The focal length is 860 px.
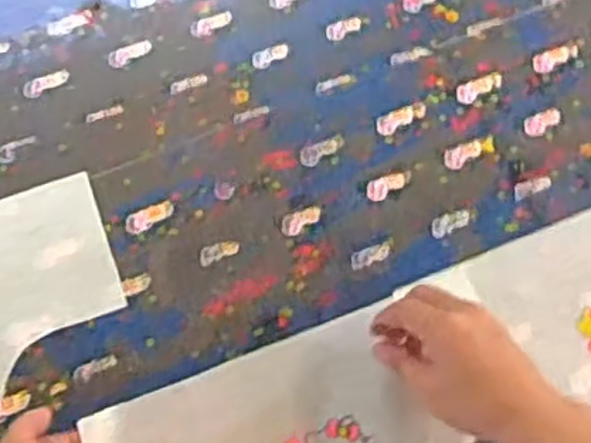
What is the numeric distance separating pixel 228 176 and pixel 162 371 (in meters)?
0.167

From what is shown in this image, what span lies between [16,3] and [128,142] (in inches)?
7.06

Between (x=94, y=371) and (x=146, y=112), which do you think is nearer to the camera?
(x=94, y=371)

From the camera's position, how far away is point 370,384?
2.103ft

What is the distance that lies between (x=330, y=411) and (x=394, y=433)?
0.049 m

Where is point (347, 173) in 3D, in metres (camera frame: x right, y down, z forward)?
(0.043, -0.040, 0.709)

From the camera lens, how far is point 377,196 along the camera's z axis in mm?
702

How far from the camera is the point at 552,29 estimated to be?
758 millimetres

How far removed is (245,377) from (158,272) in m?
0.110

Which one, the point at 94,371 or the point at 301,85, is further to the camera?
the point at 301,85

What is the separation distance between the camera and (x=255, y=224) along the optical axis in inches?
27.24

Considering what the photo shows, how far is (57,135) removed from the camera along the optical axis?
0.713 meters

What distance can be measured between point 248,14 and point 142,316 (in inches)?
11.25

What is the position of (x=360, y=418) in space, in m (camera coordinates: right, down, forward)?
(0.048, 0.145, 0.636)

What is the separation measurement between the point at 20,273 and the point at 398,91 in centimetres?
34.7

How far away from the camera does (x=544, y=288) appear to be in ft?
2.188

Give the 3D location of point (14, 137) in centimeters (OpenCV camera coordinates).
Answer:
(-23.6, -7.1, 71.1)

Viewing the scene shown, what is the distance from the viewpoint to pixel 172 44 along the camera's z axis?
2.443ft

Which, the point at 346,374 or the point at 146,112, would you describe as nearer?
the point at 346,374

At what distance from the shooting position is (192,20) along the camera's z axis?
29.70 inches

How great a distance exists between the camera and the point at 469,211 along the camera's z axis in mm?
694
